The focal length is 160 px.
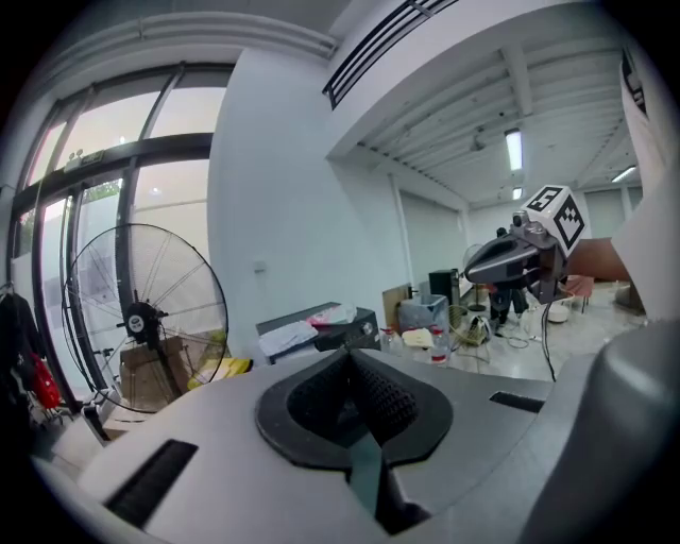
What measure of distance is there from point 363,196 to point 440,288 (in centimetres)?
195.6

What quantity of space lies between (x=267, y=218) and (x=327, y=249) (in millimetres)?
636

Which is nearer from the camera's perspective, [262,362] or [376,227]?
[262,362]

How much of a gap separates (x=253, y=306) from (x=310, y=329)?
74.6 cm

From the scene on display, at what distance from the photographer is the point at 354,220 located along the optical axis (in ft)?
5.88

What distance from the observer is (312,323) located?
2.620ft

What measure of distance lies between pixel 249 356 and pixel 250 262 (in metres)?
0.77

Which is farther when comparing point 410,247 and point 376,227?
point 410,247

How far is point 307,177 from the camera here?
1.48m

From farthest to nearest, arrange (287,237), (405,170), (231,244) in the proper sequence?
(405,170) → (287,237) → (231,244)

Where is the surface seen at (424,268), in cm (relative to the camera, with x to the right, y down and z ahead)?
(154.7, -5.4, 291.7)

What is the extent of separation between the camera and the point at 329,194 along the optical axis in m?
1.62

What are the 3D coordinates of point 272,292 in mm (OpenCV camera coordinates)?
(-599, 181, 1266)

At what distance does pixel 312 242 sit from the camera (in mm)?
1493

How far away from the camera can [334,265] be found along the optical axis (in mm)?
1617

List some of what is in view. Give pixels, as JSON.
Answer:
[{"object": "standing fan", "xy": [145, 319]}]

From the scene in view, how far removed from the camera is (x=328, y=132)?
4.795 feet

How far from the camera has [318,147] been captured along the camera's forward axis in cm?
154.3
